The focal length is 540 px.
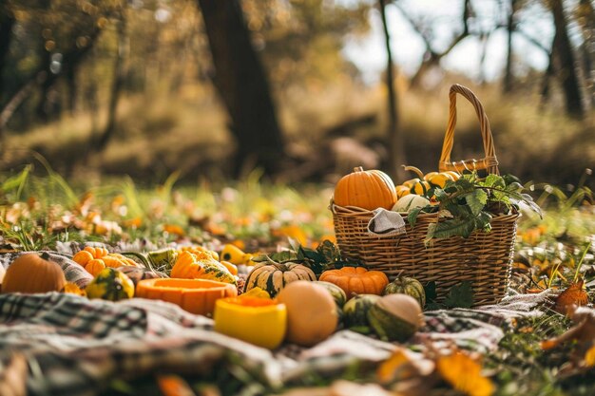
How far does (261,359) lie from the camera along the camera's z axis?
66.5 inches

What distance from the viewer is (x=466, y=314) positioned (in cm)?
238

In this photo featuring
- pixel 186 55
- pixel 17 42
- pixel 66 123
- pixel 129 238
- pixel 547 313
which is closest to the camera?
pixel 547 313

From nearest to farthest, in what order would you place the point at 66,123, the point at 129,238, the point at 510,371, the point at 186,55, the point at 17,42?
the point at 510,371 → the point at 129,238 → the point at 17,42 → the point at 66,123 → the point at 186,55

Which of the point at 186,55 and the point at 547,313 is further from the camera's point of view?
the point at 186,55

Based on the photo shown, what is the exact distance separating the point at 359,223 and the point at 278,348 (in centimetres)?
94

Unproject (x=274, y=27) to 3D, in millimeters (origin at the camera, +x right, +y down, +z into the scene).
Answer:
(-662, -4865, 15328)

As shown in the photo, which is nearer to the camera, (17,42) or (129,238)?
(129,238)

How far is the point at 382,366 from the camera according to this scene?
1733 millimetres

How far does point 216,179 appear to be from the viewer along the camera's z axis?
9.68m

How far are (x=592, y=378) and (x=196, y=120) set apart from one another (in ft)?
37.1

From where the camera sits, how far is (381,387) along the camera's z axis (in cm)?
167

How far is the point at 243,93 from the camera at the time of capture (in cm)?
848

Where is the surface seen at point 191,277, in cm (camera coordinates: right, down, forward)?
(-53, 40, 271)

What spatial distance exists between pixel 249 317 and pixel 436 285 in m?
1.15

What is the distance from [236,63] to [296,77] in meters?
12.2

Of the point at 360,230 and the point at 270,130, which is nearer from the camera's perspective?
the point at 360,230

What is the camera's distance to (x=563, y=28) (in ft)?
18.3

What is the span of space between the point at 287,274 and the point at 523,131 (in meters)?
6.06

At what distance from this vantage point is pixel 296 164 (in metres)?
8.98

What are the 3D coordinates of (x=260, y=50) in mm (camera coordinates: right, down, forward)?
(-1201, -4834, 17688)

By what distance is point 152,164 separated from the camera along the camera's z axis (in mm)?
10719

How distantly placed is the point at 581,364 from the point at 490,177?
97 cm
